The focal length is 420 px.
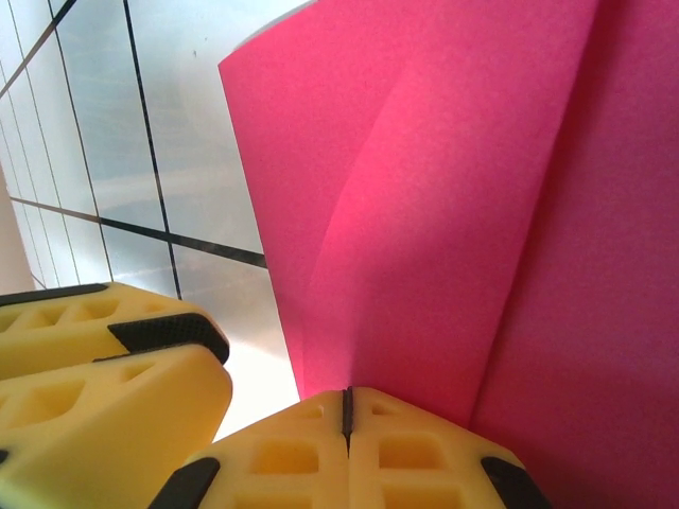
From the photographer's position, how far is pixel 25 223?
1.559 ft

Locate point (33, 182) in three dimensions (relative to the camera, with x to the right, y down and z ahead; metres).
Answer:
(-0.275, -0.068, 0.373)

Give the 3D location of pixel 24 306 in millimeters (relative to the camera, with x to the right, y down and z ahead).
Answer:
(-81, 12, 107)

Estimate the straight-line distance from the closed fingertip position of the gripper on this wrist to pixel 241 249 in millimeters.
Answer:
57

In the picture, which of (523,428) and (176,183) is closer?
(523,428)

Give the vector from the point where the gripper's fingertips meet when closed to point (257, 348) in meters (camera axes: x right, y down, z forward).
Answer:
(-0.028, -0.007, 0.038)

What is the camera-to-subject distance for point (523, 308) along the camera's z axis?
0.203ft

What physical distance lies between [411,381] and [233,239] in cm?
6.9

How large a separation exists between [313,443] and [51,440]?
0.041 meters

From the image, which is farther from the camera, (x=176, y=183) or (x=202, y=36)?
(x=176, y=183)

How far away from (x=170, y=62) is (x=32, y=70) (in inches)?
8.32

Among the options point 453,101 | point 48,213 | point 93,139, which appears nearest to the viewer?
point 453,101

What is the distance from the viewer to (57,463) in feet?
0.210

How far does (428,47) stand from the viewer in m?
0.062

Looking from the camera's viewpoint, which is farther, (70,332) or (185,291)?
(185,291)

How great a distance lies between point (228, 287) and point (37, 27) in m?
0.218

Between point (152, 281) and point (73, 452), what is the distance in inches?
5.27

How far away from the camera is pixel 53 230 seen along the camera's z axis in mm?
352

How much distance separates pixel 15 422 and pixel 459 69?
3.59 inches

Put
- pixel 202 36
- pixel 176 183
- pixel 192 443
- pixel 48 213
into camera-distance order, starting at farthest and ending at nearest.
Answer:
pixel 48 213 → pixel 176 183 → pixel 202 36 → pixel 192 443

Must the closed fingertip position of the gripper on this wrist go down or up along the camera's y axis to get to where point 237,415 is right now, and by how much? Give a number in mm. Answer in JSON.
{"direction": "down", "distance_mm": 24}

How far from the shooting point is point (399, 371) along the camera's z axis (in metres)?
0.084

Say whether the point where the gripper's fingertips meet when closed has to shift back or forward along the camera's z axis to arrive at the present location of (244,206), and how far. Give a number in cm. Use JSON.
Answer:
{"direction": "forward", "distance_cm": 2.3}

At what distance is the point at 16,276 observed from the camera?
0.565 metres

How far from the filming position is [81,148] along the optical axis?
0.227m

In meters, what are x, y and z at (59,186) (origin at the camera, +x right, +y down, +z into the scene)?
(-0.196, -0.051, 0.292)

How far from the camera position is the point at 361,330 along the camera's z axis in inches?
3.48
